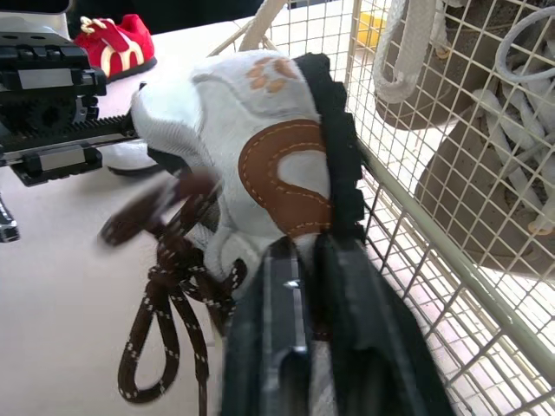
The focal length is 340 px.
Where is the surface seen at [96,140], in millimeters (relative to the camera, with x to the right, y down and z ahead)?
(-88, -34, 164)

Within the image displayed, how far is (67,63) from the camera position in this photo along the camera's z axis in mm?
142

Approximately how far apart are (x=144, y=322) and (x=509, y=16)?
17.1cm

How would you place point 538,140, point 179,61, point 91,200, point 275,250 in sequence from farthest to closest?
point 179,61, point 91,200, point 538,140, point 275,250

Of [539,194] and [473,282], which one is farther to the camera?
[539,194]

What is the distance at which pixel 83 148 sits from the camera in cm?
15.9

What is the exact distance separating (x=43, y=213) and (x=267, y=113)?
0.291 m

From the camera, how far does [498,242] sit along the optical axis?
16.0 centimetres

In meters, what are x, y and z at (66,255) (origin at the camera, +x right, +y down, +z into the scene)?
(-0.167, 0.036, 0.267)

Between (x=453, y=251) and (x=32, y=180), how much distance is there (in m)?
0.171

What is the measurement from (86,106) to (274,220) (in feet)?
0.392

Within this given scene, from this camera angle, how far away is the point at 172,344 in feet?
0.332

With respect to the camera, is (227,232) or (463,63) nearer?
(227,232)

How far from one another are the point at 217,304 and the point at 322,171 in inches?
2.03

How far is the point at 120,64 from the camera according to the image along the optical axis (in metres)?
0.458

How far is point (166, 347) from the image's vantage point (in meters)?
0.102

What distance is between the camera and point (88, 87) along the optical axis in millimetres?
151

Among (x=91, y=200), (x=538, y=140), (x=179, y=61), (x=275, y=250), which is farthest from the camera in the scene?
(x=179, y=61)

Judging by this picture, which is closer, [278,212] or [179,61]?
[278,212]

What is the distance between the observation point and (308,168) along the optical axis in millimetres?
95

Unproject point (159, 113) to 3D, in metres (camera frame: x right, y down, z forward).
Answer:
(-0.035, -0.029, 0.103)

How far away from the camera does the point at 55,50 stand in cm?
14.0
